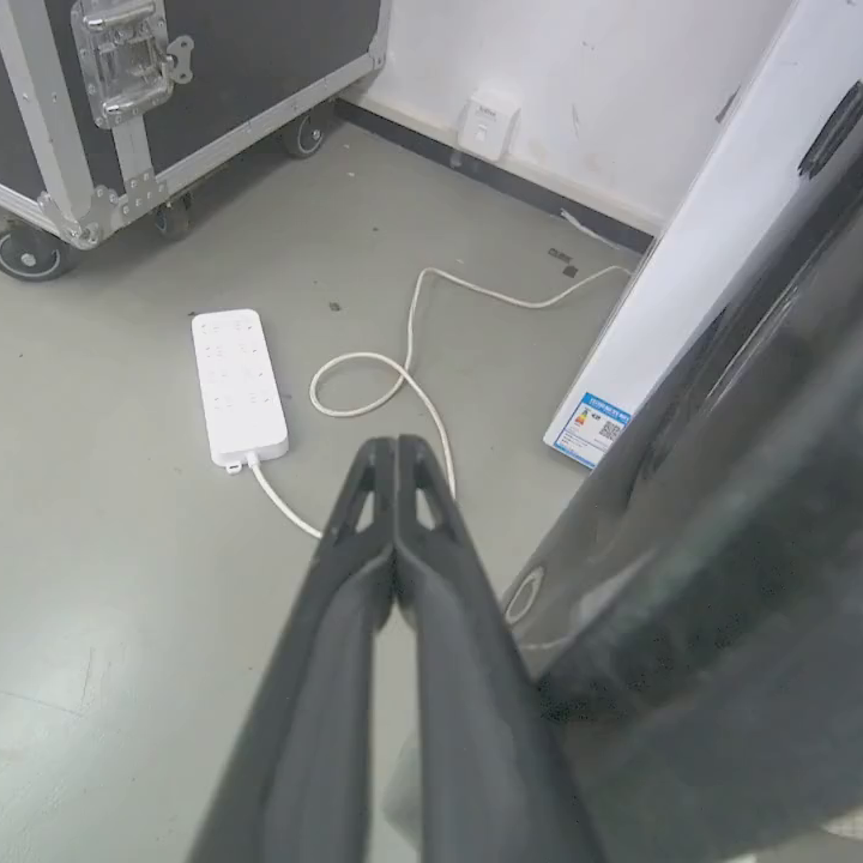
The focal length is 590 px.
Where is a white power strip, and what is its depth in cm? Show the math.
Position in the image: (243, 409)
Opposite edges: (202, 396), (274, 384)
Size in the image = √((274 − 202)² + (396 − 384)²) = 73 px
Real size ≈ 9.2 cm
Distance from the camera = focal length × real size ÷ size in the image = 590 × 9.2 ÷ 73 = 74.4 cm
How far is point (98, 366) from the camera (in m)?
0.794
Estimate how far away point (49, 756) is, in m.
0.519
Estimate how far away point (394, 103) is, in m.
1.192
